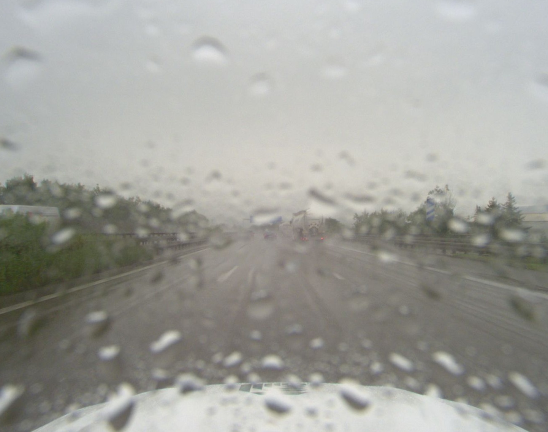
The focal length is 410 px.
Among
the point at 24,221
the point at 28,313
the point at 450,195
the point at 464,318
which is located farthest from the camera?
the point at 450,195

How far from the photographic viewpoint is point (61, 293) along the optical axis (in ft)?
33.3

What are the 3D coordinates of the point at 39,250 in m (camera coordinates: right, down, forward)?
(-6.37, 0.94, 11.01)

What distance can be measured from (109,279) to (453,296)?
2320 centimetres

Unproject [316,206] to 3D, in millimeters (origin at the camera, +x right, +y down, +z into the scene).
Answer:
(4313, -875, 41664)

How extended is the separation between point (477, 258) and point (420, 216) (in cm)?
1028

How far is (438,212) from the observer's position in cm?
2880

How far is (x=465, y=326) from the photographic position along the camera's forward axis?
642 cm

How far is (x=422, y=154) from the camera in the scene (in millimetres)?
28868

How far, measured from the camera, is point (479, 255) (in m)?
19.5

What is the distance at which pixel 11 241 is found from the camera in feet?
34.5

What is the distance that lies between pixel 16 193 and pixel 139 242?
3527 cm

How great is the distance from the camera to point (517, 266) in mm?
15636

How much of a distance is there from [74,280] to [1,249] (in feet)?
7.37

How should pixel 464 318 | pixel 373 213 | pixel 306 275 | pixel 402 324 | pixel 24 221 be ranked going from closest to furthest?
pixel 402 324
pixel 464 318
pixel 24 221
pixel 306 275
pixel 373 213

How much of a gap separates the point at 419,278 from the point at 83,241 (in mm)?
22340

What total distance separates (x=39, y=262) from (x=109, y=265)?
198 inches

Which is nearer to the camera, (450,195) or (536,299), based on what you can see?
(536,299)

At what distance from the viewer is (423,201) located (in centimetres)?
2903

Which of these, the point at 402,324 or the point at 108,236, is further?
the point at 108,236

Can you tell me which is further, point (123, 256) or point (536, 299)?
point (123, 256)

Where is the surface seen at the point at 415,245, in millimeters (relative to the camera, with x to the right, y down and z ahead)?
(10065, 2127, 29200)

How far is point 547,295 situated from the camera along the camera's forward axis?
8.89 m
